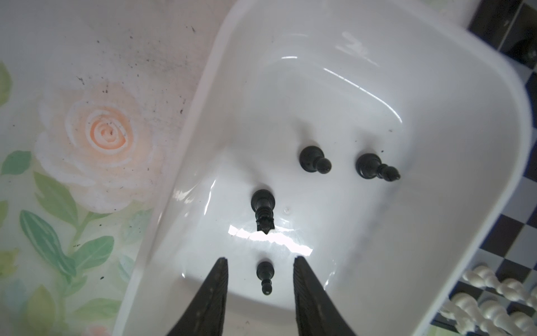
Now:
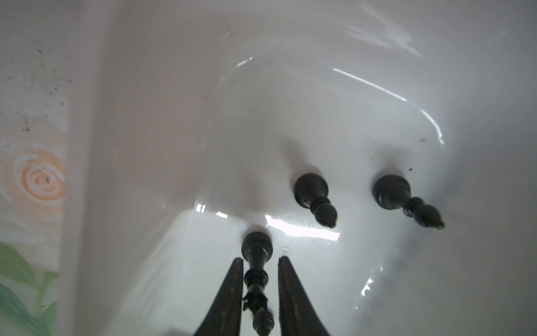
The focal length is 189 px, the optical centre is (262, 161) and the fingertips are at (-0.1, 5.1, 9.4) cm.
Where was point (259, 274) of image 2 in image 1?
[266, 209]
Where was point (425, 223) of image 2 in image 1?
[389, 178]
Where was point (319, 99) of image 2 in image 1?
[322, 93]
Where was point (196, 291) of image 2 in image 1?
[211, 240]
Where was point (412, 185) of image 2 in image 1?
[383, 163]
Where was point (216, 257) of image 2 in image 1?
[230, 209]
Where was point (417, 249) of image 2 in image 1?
[386, 211]
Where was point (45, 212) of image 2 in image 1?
[102, 159]
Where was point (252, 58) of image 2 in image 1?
[283, 57]
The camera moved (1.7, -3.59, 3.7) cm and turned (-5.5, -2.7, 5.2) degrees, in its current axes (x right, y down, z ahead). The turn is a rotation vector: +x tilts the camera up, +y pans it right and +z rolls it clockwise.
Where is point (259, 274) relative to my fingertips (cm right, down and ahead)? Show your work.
Same point in image 1: (266, 209)
Lens distortion: small
Corrected for the turn = (266, 209) rotated by (5.5, 2.7, -5.2) degrees = (278, 189)
Shift in y = 189 - 274 = -85 px
Pixels from centre = 189 - 161 = 28 px
Depth = (focal length * move down - pixels from centre * move ahead) / shift = (189 * (-3.59) - 28 * 3.7) / (-85) = (-678.51 - 103.6) / (-85) = -782.11 / (-85) = 9.2 cm
Right of the camera ~ -0.1 cm
Down from the camera ~ 5.1 cm
Offset = (right, down, depth) - fingertips = (-0.1, 5.1, 9.2) - (-0.1, 5.1, 9.4) = (0.0, 0.0, -0.2) cm
Between the fingers? yes
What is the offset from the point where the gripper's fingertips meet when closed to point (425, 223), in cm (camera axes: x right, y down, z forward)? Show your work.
Same point in image 1: (389, 178)
Lens distortion: small
Corrected for the turn = (389, 178) rotated by (5.5, 2.7, -5.2) degrees = (402, 148)
Shift in y = 148 - 223 = -75 px
Pixels from centre = 148 - 161 = -13 px
Depth = (focal length * move down - pixels from centre * move ahead) / shift = (189 * (-3.59) - (-13) * 3.7) / (-75) = (-678.51 - (-48.1)) / (-75) = -630.41 / (-75) = 8.4 cm
Right of the camera ~ 7.3 cm
Down from the camera ~ 2.6 cm
Offset = (right, down, depth) - fingertips = (7.3, 2.6, 8.4) - (-0.1, 5.1, 9.4) = (7.4, -2.5, -1.0) cm
Between the fingers? no
